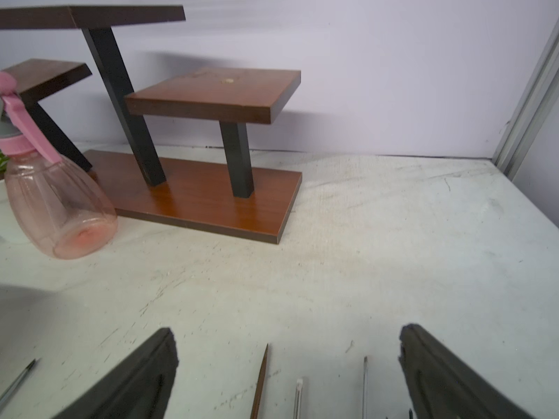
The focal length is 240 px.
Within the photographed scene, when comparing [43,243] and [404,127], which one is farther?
[404,127]

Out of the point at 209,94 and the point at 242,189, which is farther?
the point at 242,189

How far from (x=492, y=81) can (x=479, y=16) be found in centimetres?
10.1

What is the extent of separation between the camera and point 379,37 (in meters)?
0.381

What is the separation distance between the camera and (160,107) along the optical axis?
0.238 meters

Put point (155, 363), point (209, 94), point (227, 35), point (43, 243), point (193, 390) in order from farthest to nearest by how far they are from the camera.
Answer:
point (227, 35) → point (43, 243) → point (209, 94) → point (193, 390) → point (155, 363)

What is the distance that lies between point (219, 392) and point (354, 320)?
129 mm

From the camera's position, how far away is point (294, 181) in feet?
1.283

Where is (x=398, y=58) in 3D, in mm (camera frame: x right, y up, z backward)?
(204, 240, -391)

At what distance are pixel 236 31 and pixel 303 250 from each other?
377 mm

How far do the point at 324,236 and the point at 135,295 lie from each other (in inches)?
8.97

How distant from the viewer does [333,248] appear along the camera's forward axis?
297 millimetres

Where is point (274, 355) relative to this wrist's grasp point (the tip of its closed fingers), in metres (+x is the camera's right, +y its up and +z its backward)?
(-0.008, -0.069, -0.110)

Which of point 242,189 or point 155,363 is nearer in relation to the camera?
point 155,363

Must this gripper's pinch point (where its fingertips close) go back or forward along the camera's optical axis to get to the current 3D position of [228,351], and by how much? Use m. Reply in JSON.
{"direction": "forward", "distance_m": 0.114}

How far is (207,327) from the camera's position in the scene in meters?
0.228

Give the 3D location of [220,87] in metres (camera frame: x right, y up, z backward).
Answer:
(-0.066, 0.129, -0.265)

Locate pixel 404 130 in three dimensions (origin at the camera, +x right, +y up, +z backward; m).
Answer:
(0.245, 0.144, -0.451)

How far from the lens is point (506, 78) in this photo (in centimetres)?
37.9

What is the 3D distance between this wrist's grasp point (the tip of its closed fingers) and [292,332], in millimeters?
136

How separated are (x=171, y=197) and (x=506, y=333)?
0.429 meters

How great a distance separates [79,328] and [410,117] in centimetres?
55.6

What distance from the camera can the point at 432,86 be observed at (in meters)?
0.403

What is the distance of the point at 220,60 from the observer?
446 mm

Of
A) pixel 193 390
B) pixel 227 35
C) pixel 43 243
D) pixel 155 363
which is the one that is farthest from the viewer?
pixel 227 35

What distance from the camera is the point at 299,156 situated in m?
0.502

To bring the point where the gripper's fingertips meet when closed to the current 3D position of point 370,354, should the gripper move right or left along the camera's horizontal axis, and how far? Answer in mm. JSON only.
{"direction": "right", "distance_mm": 75}
